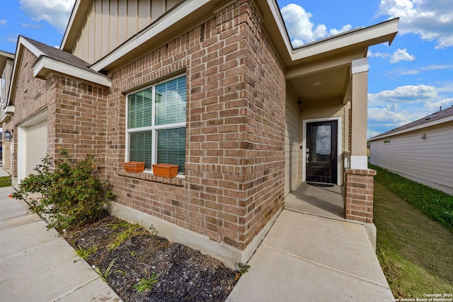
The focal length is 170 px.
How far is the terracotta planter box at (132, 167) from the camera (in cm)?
309.0
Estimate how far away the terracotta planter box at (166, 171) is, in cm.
259.5
